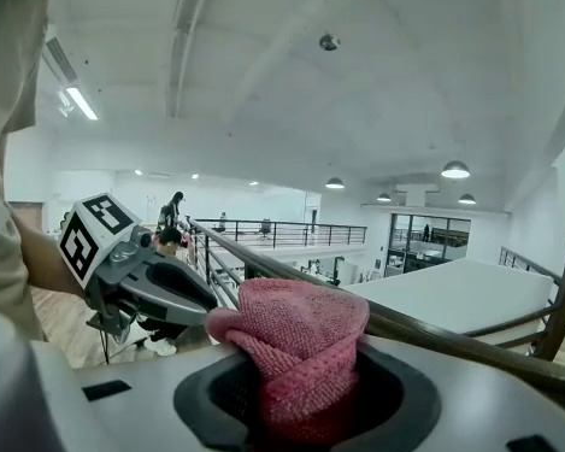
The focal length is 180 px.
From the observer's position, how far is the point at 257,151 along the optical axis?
4820 mm

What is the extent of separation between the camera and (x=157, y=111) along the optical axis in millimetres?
3312

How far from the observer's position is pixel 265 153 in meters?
4.929

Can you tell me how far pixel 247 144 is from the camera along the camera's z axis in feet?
15.107

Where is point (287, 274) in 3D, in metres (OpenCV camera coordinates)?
(0.015, 0.166, 0.620)

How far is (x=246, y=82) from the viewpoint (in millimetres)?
2889

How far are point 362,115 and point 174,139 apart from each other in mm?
4239

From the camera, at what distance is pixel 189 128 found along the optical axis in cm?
393.0

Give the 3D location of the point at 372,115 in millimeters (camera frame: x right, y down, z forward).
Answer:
(1797, -2353, 3256)

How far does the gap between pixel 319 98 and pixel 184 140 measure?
317.5 centimetres

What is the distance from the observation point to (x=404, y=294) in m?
1.576

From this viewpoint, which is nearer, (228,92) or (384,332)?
(384,332)

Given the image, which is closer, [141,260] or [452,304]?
[141,260]

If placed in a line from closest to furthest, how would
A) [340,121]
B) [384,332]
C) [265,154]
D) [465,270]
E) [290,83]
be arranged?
[384,332] < [465,270] < [290,83] < [340,121] < [265,154]

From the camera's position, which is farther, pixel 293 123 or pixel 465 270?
pixel 293 123

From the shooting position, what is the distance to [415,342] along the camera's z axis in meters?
0.241

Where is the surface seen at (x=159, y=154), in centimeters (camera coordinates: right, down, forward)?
(-301.5, -175.0, 404.3)

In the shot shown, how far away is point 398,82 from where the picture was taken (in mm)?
2283

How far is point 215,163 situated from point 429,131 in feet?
17.154

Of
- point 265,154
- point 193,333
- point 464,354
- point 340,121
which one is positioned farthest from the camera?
point 265,154

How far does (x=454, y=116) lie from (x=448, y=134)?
0.663 m

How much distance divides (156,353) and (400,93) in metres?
4.776

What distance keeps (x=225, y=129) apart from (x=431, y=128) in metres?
4.708
